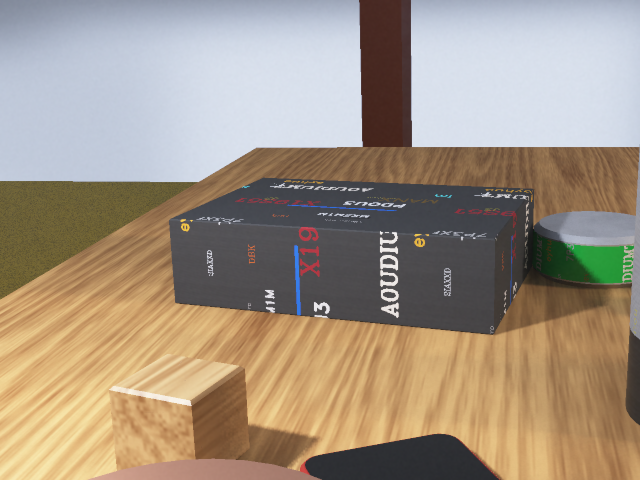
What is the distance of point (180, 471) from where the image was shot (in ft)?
0.369

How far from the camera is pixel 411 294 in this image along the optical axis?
0.538 meters

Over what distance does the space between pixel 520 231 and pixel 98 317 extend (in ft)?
0.914

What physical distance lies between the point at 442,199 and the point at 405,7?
2401 millimetres

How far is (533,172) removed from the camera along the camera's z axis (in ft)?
3.298

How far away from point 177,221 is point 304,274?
3.62 inches

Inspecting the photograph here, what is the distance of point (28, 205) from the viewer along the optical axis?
459.9cm

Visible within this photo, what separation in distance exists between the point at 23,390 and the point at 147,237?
31.7cm

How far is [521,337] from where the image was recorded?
0.521 meters

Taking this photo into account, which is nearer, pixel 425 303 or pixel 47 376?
pixel 47 376

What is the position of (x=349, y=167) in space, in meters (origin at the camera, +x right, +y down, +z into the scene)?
(0.035, -0.086, 1.074)

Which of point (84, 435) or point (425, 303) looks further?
point (425, 303)

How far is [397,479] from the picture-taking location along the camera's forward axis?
0.355 m

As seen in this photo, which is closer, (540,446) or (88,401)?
(540,446)

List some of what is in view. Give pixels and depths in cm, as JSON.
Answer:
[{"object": "box", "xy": [358, 252], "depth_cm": 54.4}, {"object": "cube", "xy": [180, 412], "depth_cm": 35.8}]

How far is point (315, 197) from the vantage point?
63.6 centimetres

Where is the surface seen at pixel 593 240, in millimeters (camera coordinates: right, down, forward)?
(179, 0, 594)

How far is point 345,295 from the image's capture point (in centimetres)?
55.4
